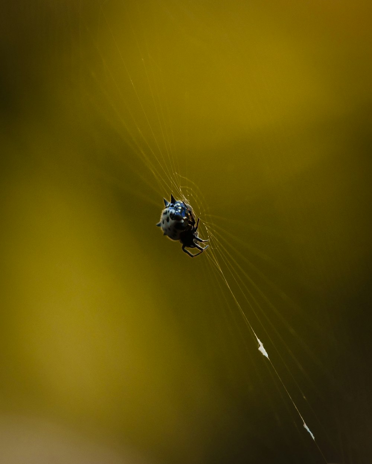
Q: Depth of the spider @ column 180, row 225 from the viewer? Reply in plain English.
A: It's 6.9 cm away.
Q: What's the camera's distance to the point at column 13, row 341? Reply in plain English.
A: Estimated at 9.2 cm.
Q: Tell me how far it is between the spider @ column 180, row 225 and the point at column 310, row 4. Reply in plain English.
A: About 5.0 cm, straight-line.
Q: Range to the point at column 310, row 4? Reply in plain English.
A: The point at column 310, row 4 sits about 8.1 cm away.
